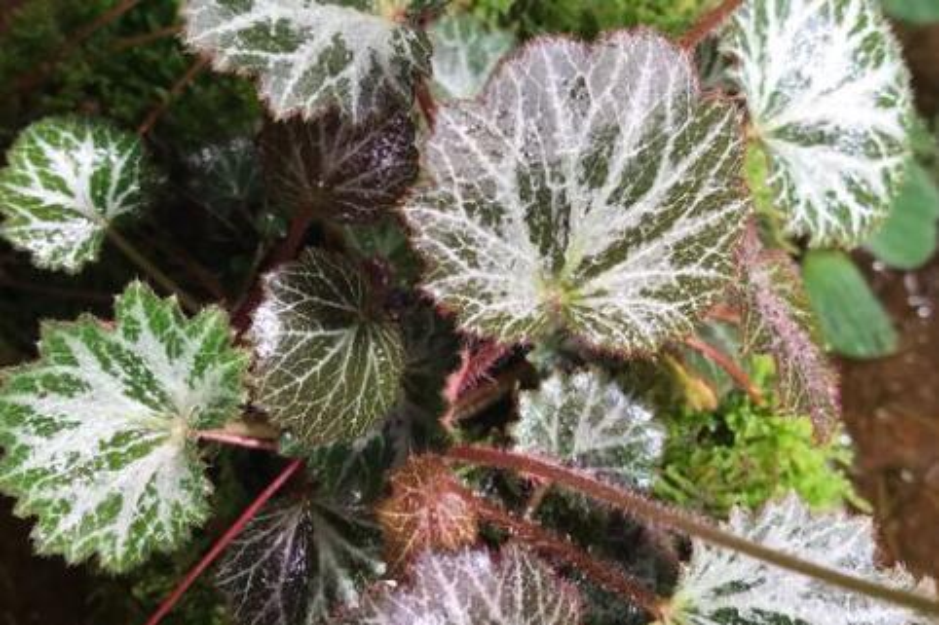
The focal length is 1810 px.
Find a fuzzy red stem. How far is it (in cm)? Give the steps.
Location: (569, 555)
Opposite edges: (460, 493), (661, 608)
Size in the image = √((661 - 460)² + (608 - 493)²) = 232 px
Real size ≈ 4.6 cm
Distance from the camera = focal length · real size / size in the image = 1810 · 4.6 / 232 = 35.9 cm
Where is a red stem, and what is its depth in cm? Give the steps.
Location: (238, 441)
Opposite edges: (195, 433), (277, 448)
Size in the image = √((277 - 195)² + (448 - 433)²) = 83 px
Real size ≈ 1.8 cm
Distance from the camera = focal length · real size / size in the image = 1810 · 1.8 / 83 = 39.3 cm
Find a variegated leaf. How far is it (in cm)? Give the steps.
Location: (583, 197)
Opposite edges: (427, 275), (735, 119)
Size in the image = √((735 - 427)² + (275 - 119)²) = 345 px
Real size ≈ 6.7 cm
Distance from the camera = focal length · real size / size in the image = 1810 · 6.7 / 345 = 35.2 cm
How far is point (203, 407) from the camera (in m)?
0.35
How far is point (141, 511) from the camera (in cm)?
34.8
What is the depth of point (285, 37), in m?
0.35
